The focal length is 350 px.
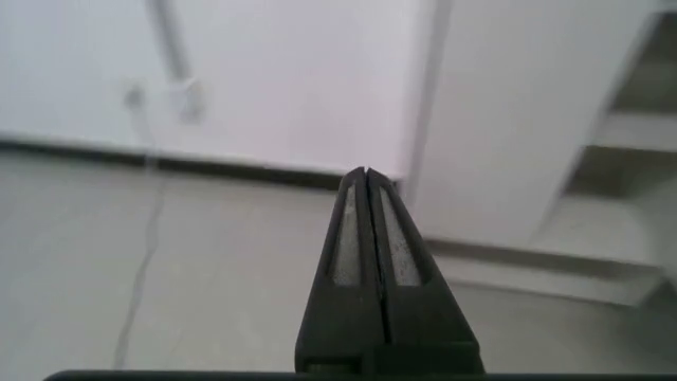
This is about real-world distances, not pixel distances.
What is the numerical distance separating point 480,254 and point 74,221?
0.90 meters

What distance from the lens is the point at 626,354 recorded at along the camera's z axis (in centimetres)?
57.0

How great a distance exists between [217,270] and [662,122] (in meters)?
0.82

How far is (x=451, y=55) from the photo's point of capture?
15.63 inches

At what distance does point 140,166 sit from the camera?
91.1 centimetres

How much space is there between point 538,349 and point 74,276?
0.88m

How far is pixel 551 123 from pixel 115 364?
755 millimetres

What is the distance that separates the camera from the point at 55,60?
76.9cm

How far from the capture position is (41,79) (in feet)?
2.65

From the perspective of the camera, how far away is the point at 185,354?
0.58 metres

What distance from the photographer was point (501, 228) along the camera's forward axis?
554 mm

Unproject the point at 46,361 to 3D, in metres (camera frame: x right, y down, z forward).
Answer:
(-0.492, 0.285, 0.576)

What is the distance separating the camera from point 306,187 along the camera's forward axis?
2.764 ft

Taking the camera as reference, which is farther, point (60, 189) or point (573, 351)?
point (60, 189)

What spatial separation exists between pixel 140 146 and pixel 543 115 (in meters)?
0.88

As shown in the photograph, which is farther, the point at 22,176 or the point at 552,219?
the point at 22,176

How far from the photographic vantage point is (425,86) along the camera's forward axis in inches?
16.76

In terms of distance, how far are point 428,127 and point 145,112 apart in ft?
2.24

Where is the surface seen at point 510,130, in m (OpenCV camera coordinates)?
(0.227, -0.082, 0.446)

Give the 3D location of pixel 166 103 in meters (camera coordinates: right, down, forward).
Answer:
(-0.390, -0.208, 0.786)
